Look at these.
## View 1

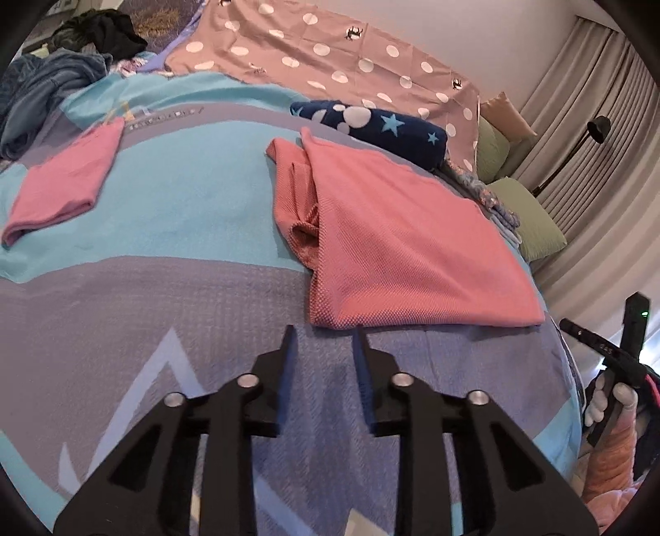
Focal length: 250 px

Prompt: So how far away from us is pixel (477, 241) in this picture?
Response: Somewhere near 30.1 centimeters.

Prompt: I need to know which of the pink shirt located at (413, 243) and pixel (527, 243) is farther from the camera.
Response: It's pixel (527, 243).

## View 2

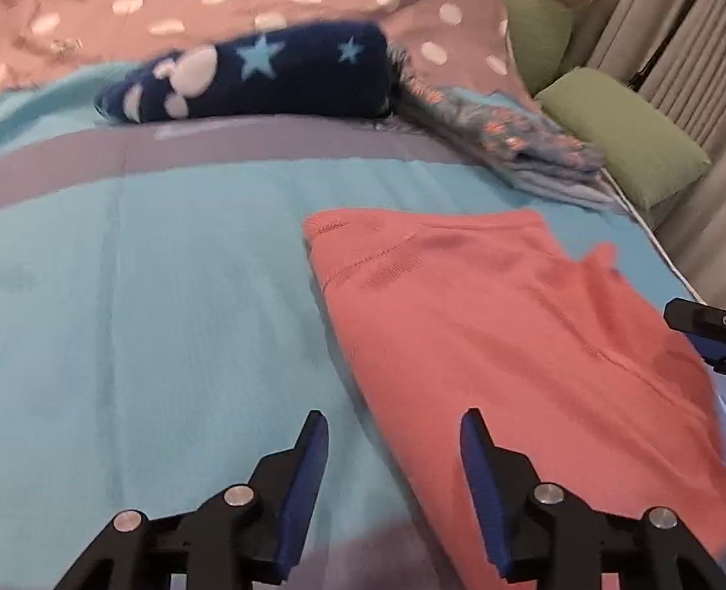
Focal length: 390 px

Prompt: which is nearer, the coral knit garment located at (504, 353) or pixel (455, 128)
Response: The coral knit garment located at (504, 353), I think.

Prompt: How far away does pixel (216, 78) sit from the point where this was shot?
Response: I'd say 35.1 centimeters.

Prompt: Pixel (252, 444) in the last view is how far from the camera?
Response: 14.9 centimeters from the camera.

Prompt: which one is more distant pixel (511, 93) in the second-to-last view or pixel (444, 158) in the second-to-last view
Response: Pixel (511, 93) in the second-to-last view lies farther out.

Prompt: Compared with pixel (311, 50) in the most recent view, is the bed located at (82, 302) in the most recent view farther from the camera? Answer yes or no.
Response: No.

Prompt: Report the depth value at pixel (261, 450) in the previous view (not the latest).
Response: The depth is 9.0 centimeters.

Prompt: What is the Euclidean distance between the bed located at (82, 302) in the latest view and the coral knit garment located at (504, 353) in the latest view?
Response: 21.8 centimeters or so.

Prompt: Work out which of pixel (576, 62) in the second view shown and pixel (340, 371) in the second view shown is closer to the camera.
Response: The closer one is pixel (340, 371) in the second view shown.

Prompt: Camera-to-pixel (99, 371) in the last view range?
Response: It's 15.0 centimeters away.

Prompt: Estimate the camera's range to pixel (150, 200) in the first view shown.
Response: I'd say 17.1 centimeters.

